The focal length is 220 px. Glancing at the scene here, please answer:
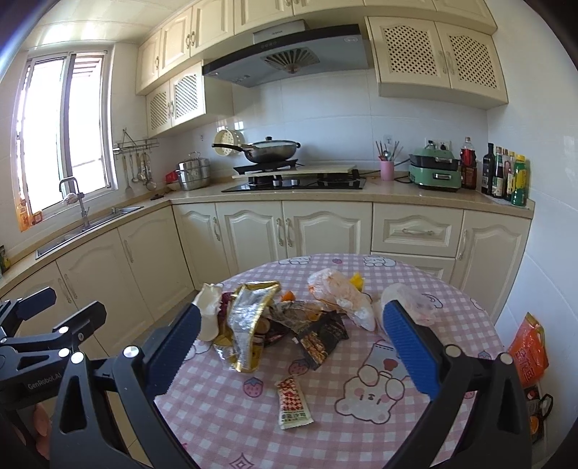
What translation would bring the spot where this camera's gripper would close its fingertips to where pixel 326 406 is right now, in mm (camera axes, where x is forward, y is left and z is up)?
(73, -40, -153)

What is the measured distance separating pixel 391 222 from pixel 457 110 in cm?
97.1

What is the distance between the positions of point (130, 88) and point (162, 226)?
134.9cm

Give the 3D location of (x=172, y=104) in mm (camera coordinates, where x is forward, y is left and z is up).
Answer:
(1302, 916, 1059)

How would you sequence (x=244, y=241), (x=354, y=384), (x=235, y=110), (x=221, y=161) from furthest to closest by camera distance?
(x=221, y=161), (x=235, y=110), (x=244, y=241), (x=354, y=384)

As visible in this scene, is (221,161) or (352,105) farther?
(221,161)

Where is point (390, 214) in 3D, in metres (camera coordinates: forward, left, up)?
(0.835, -0.400, 0.110)

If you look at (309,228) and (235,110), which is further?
(235,110)

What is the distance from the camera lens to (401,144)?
3.797 feet

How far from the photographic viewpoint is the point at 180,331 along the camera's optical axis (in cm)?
8.8

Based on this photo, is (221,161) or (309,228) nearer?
(309,228)

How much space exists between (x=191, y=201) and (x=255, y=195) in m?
0.455

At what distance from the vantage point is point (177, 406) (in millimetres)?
197

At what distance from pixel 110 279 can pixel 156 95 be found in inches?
59.21

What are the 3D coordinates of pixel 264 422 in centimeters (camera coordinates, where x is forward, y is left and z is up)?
(18.7, 2.9, -20.2)

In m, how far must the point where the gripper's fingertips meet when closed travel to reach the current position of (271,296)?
0.141

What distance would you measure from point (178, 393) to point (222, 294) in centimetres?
18.5

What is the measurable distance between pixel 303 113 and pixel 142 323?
1729 mm

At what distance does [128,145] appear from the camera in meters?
1.345

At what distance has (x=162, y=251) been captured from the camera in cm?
126.5

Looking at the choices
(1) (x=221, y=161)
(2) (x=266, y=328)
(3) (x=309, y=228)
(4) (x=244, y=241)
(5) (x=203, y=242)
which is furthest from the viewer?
(1) (x=221, y=161)

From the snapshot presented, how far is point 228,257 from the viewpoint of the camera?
128.1 cm

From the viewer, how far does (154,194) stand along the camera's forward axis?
5.458 feet

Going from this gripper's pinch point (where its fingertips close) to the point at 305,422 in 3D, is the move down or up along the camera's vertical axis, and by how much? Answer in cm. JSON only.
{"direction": "down", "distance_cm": 16.0}

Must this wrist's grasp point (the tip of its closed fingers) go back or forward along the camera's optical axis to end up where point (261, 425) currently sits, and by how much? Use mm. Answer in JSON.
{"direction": "forward", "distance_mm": 54}

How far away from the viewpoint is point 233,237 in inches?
47.10

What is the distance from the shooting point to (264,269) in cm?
51.9
